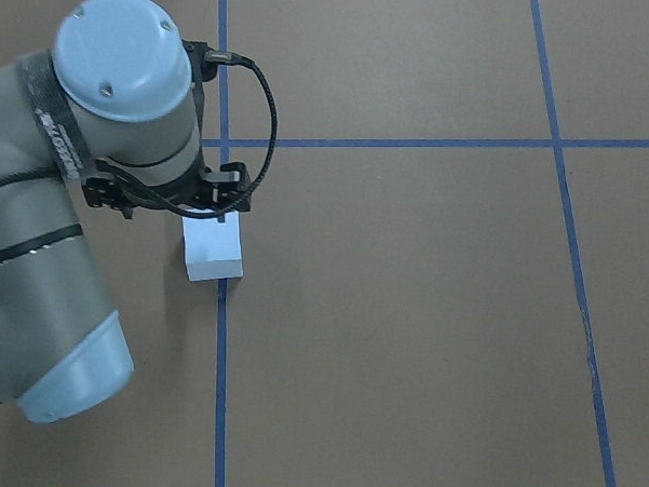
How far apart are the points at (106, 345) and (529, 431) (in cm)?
51.8
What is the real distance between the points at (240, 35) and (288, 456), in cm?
51.3
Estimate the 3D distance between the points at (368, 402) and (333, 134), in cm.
31.6
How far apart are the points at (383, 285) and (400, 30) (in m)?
0.343
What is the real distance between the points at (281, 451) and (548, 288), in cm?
34.8
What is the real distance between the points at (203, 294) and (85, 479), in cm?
22.6
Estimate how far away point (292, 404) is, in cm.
79.1
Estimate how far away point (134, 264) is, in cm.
84.9
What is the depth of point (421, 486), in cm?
76.5
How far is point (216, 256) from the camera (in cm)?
78.2
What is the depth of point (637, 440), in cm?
78.8
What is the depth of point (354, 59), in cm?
93.9
